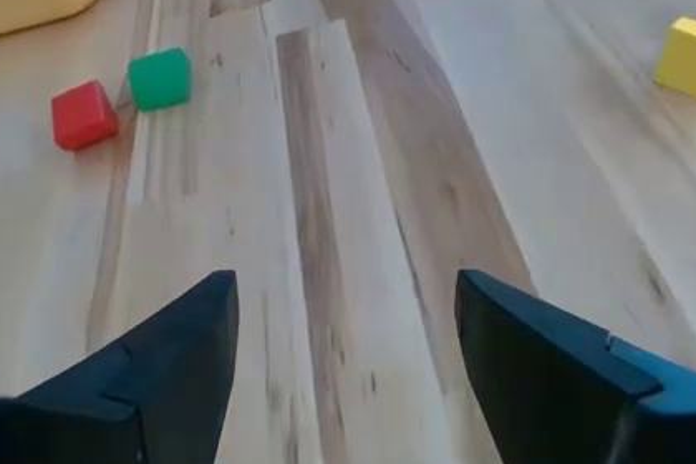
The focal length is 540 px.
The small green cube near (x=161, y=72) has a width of 4 centimetres.
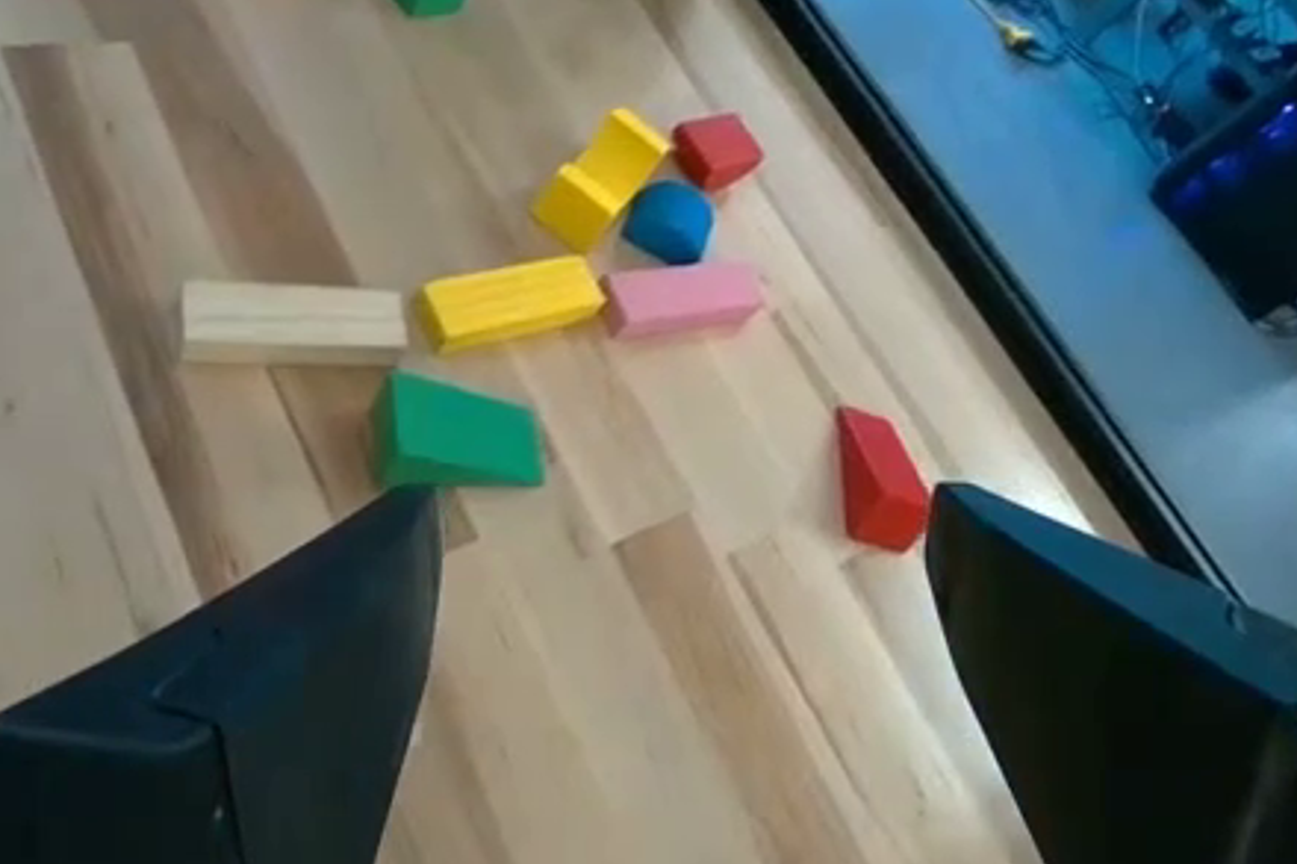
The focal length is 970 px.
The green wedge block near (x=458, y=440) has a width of 3 centimetres.
